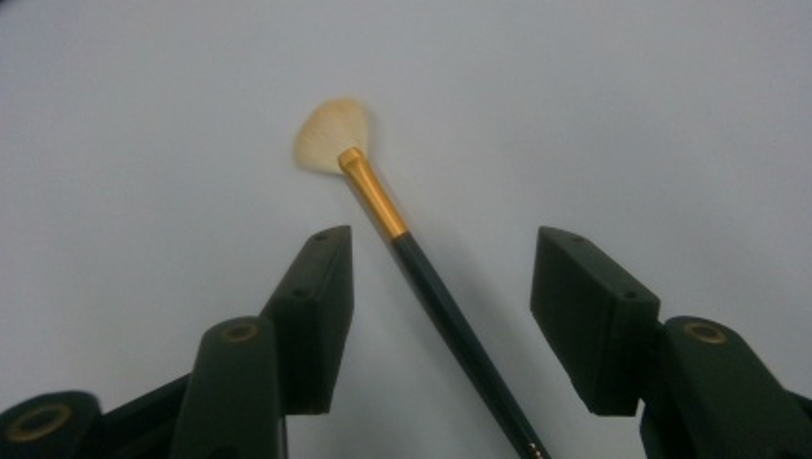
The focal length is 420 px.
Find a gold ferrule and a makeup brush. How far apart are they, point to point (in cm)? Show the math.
Gold ferrule: at (353, 165), depth ≈ 14.4 cm
Makeup brush: at (330, 138), depth ≈ 14.7 cm
Gap across the image ≈ 1.3 cm
Depth gap = 14.7 − 14.4 = 0.3 cm
Total distance = √(gap across the image² + depth gap²) = √(1.3² + 0.3²) = 1.3 cm
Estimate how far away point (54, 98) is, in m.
0.154
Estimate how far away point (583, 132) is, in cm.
15.1
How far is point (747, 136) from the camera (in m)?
0.151
